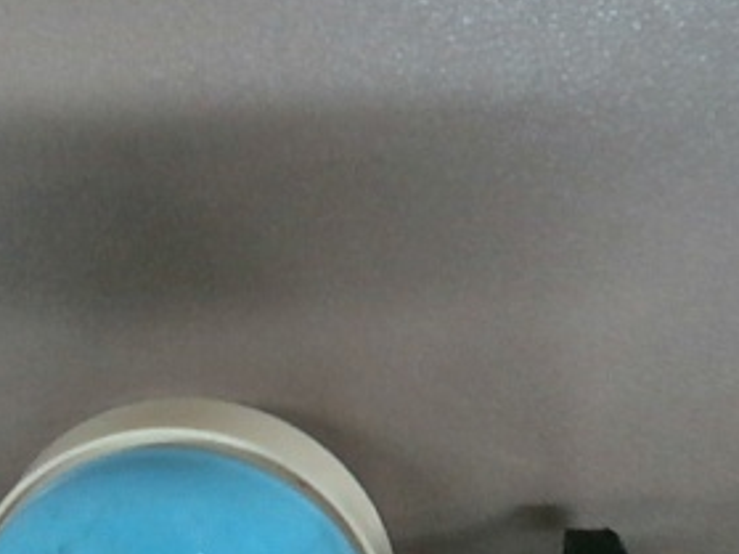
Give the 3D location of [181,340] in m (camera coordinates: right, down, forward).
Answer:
(-0.028, 0.009, 0.151)

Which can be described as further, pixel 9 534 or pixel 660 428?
pixel 660 428

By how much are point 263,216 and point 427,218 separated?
24 mm

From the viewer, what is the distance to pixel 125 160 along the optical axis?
146mm

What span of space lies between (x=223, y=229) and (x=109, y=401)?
31 mm

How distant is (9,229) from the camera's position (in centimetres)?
14.8

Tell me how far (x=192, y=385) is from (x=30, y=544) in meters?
0.034

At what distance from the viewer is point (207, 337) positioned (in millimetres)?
151

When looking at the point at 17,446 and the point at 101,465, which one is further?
the point at 17,446

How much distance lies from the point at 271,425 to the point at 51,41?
64 mm

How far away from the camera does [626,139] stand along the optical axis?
146 millimetres

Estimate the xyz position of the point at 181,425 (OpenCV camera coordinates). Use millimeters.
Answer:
(-26, 20, 144)

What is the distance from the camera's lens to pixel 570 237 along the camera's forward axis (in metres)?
0.148

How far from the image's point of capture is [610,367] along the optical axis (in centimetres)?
15.2

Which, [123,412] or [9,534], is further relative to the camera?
[123,412]

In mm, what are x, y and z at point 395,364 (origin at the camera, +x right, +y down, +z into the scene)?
(4, 12, 152)

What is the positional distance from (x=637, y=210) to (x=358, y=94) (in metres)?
0.043

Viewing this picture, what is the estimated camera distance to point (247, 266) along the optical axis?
14.9 centimetres

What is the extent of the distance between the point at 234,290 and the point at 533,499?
0.177ft

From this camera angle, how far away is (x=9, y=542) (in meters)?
0.130

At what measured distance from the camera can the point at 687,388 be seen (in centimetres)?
15.3
